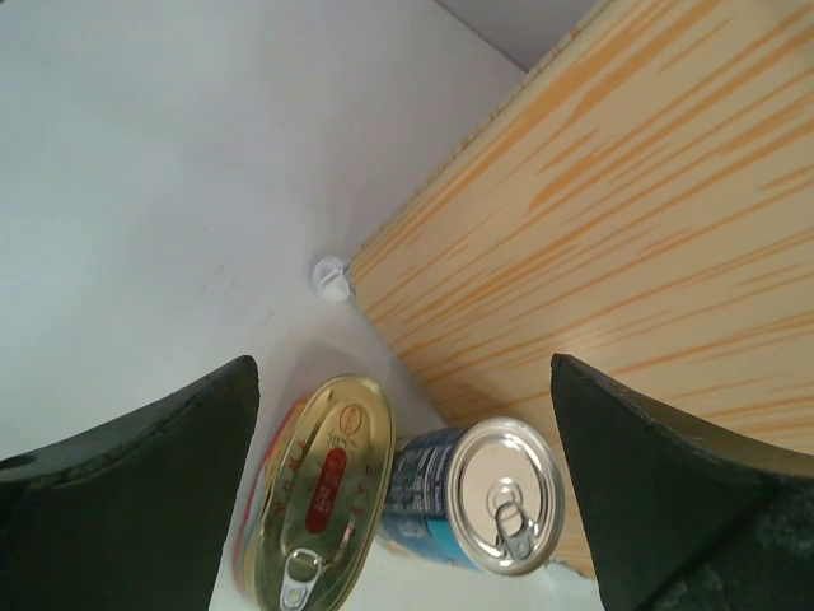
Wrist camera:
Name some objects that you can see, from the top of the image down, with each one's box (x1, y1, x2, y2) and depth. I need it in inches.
wooden board: [351, 0, 814, 466], 8.0 in
gold oval tin can: [234, 376, 396, 611], 11.4 in
blue tin can: [379, 418, 565, 575], 10.8 in

